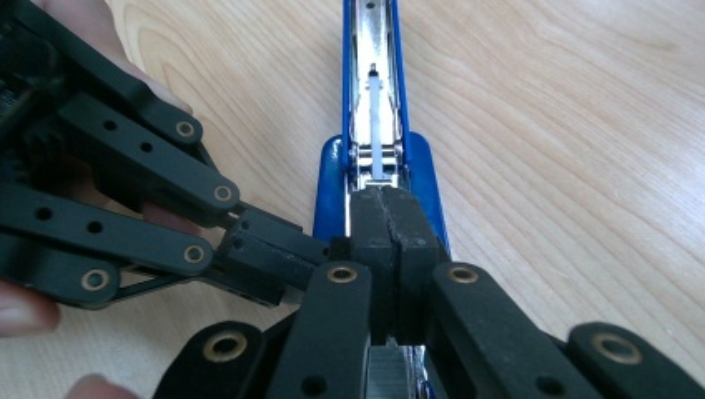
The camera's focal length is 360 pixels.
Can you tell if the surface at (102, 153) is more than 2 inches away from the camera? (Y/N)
Y
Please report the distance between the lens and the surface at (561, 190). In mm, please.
In this image, the depth of the surface at (561, 190) is roughly 157 millimeters.
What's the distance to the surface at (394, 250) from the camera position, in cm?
The surface at (394, 250) sits 9.4 centimeters from the camera.
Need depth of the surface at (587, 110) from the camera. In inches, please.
Relative to the camera, the surface at (587, 110) sits at a depth of 6.9 inches.
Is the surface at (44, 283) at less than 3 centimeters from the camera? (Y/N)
N
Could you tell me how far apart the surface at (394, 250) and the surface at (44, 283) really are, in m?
The surface at (44, 283) lies at a distance from the surface at (394, 250) of about 0.072 meters.
